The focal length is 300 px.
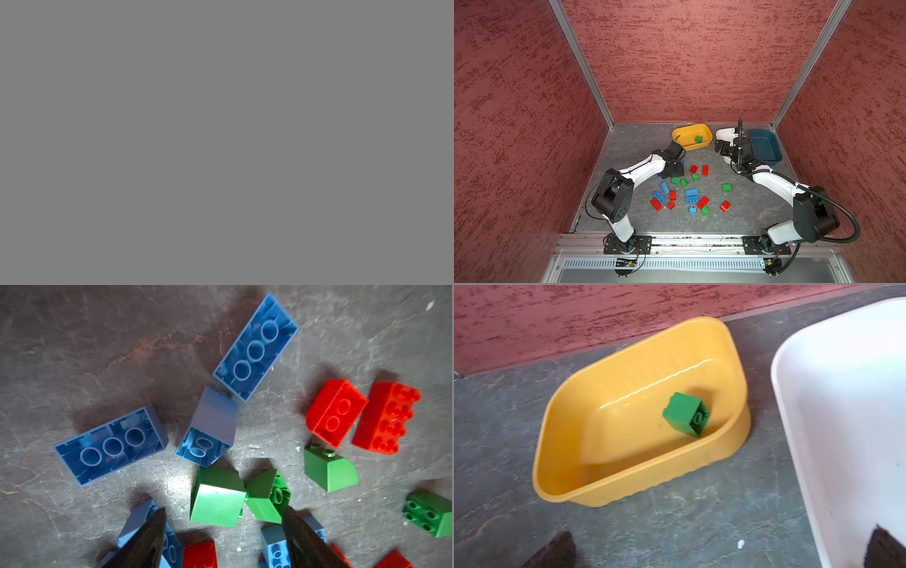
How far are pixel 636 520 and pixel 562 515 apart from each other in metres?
0.10

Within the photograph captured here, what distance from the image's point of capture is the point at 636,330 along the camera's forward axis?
0.52 m

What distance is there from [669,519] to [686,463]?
0.06 metres

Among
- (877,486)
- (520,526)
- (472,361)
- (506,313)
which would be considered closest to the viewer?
(877,486)

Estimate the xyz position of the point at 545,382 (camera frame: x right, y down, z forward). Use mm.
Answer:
(-233, -75, 548)

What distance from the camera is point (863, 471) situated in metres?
0.25

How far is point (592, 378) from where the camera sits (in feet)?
1.32

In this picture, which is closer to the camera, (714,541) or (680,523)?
(714,541)

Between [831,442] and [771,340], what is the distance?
6.04 inches

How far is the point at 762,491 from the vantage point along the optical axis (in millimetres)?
290

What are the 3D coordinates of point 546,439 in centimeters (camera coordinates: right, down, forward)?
(-15.2, 1.1, 37.1)

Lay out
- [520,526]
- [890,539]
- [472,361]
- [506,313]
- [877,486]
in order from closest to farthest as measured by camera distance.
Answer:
[890,539] < [877,486] < [520,526] < [506,313] < [472,361]

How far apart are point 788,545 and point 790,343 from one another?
6.72 inches

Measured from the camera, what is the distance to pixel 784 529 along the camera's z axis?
10.53 inches

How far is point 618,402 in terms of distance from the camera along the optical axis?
0.43 meters

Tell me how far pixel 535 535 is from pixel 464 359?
47.8 cm

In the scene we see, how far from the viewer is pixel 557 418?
395 mm

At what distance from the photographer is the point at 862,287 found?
0.35 meters

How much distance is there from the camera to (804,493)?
209 mm

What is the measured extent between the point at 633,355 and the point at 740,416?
17.8 centimetres

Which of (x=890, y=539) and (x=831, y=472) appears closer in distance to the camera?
(x=890, y=539)

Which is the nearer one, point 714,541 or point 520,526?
point 714,541

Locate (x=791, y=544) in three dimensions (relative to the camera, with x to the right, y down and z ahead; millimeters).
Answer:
(97, 94, 260)
